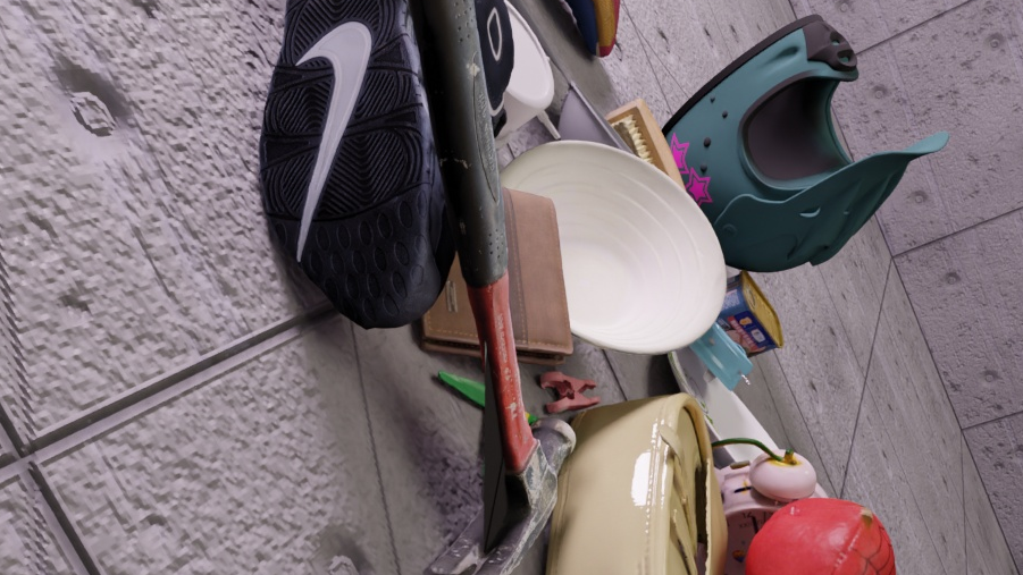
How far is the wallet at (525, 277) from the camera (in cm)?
62.9
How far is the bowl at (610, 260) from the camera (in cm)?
72.9
